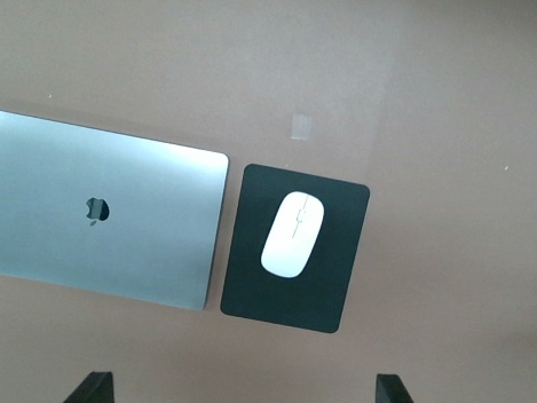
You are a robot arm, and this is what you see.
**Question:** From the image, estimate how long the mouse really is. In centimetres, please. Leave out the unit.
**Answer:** 11.0

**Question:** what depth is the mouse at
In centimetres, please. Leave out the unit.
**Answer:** 55.6

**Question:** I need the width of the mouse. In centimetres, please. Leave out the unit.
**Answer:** 5.8

